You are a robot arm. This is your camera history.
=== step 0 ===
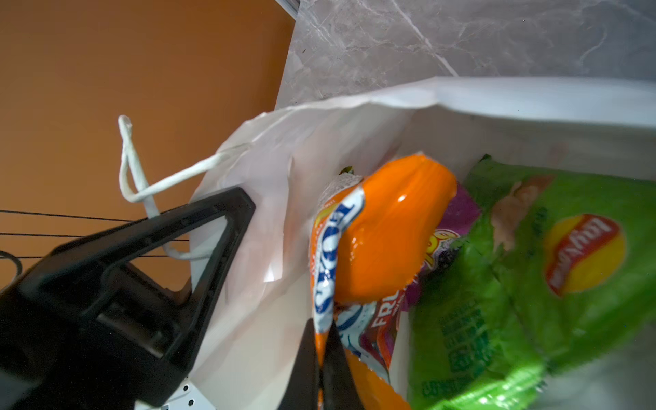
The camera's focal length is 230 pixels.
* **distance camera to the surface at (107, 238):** 9.0 centimetres
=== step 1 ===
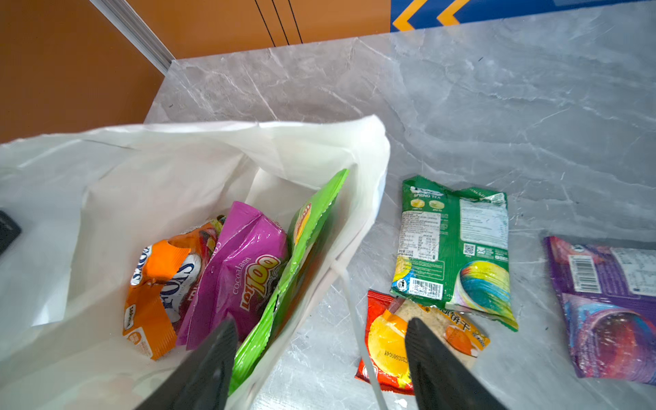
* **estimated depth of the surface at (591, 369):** 22.5 centimetres
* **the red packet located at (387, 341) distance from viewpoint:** 27.5 centimetres
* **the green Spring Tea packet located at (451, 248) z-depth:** 28.1 centimetres
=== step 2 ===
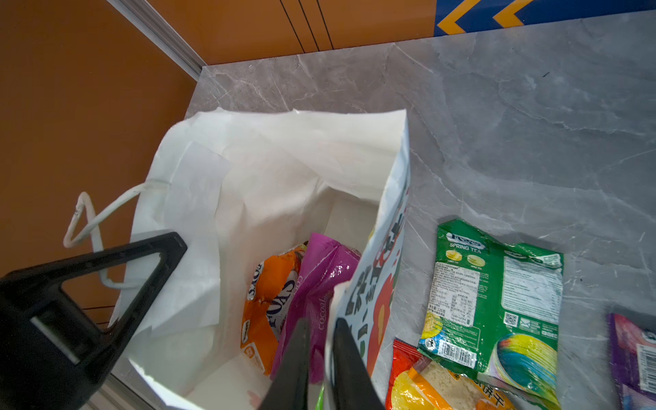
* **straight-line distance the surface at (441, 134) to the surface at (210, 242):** 35.5 centimetres
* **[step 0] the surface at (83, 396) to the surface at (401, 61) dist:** 47.6 centimetres
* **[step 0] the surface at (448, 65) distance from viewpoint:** 34.0 centimetres
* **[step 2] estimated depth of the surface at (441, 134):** 36.1 centimetres
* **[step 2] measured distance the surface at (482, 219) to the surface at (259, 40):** 57.0 centimetres
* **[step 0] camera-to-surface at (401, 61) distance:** 39.2 centimetres
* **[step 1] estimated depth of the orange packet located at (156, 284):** 21.5 centimetres
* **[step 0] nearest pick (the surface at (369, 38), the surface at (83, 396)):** The surface at (83, 396)
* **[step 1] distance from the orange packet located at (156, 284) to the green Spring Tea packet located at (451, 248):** 32.0 centimetres
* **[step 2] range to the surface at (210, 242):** 17.7 centimetres
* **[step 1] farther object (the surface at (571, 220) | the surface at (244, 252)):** The surface at (571, 220)
